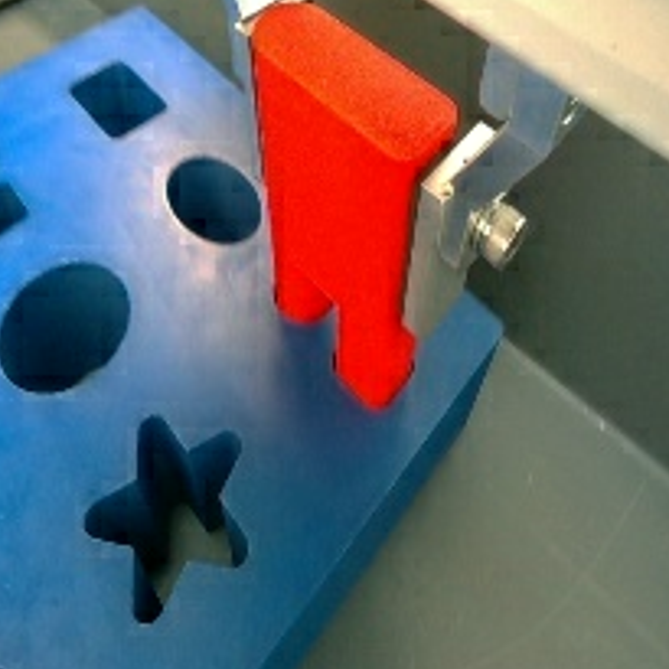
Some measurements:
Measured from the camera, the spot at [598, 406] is 0.223 meters away.
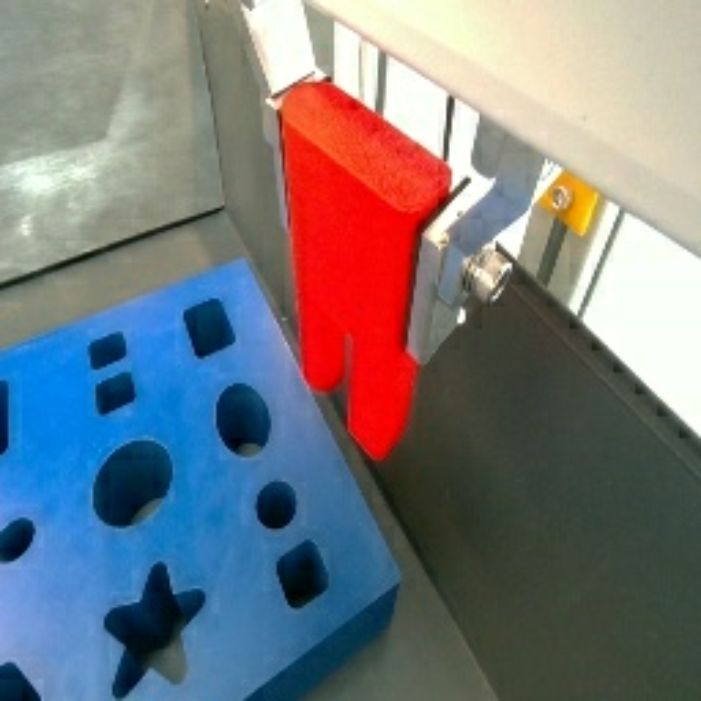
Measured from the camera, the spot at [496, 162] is 0.091 meters away.
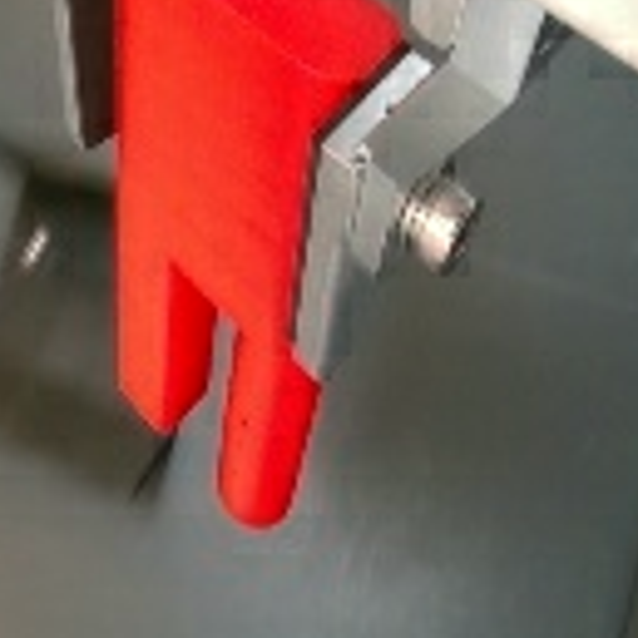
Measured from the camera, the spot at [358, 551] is 0.356 meters away.
